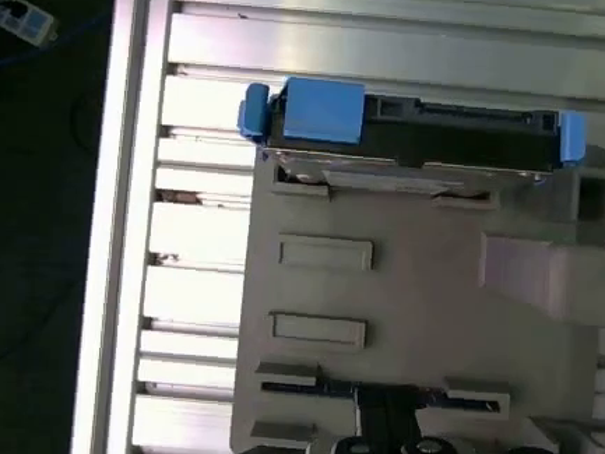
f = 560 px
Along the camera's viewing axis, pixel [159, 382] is 0.358 m out.
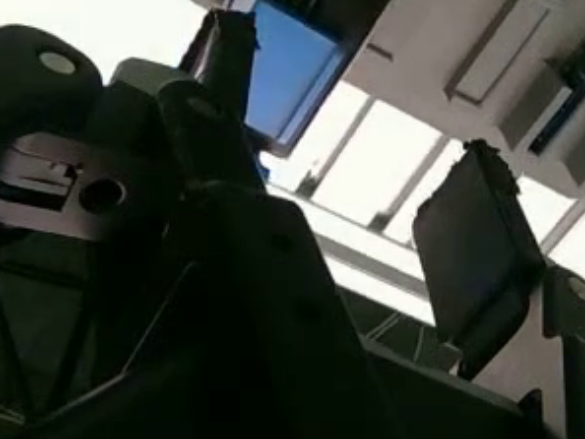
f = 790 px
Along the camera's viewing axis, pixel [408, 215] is 0.375 m out.
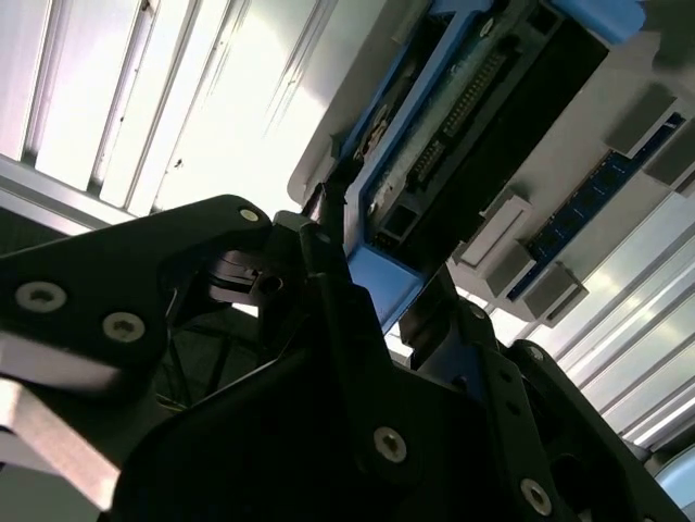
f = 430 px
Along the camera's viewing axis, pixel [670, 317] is 0.326 m out.
